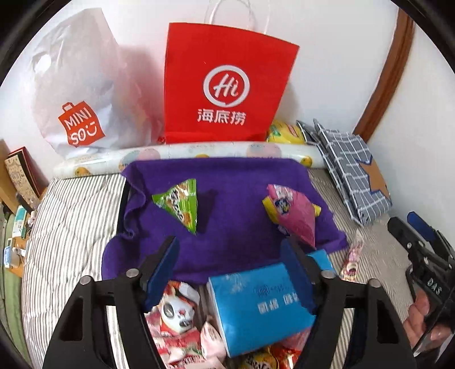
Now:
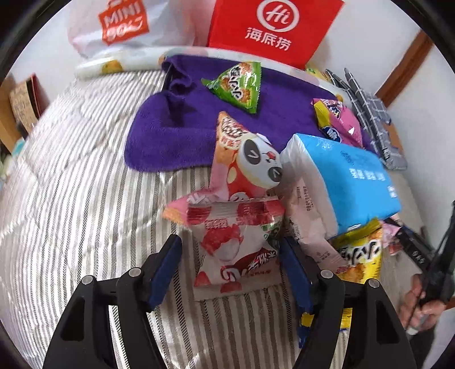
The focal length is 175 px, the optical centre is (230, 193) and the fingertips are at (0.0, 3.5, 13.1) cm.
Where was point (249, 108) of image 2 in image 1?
[191, 230]
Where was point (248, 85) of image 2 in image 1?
[187, 208]
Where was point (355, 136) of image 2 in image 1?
[305, 231]
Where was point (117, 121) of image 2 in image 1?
[94, 243]
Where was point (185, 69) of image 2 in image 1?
[139, 183]
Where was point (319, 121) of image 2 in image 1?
[270, 217]
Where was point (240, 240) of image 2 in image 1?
[169, 353]
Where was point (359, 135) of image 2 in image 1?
[311, 228]
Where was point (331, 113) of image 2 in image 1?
[278, 211]
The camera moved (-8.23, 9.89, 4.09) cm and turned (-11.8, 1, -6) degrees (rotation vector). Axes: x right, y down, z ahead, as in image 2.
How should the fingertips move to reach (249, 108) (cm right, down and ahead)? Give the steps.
In image 1: (191, 230)
Lens distortion: too large to triangulate
Depth by eye ≈ 19.3 cm
Right of the camera ≈ 2.2 cm
Down from the camera ≈ -10.3 cm
Offset = (right, down, depth) - fingertips = (2.2, -10.3, 19.3) - (0.0, 3.5, 13.1) = (2.2, -13.8, 6.2) cm
If I closed now, would that point be between the fingertips? no
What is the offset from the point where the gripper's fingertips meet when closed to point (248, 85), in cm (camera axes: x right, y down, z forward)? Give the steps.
In image 1: (187, 208)
Lens distortion: too large to triangulate
Depth by eye ≈ 18.1 cm
Right of the camera ≈ 2.2 cm
Down from the camera ≈ -13.0 cm
Offset = (right, down, depth) - fingertips = (2.2, -13.0, 18.1) - (0.0, 3.5, 13.1) = (2.2, -16.5, 5.0) cm
If I closed now, would that point be between the fingertips? no
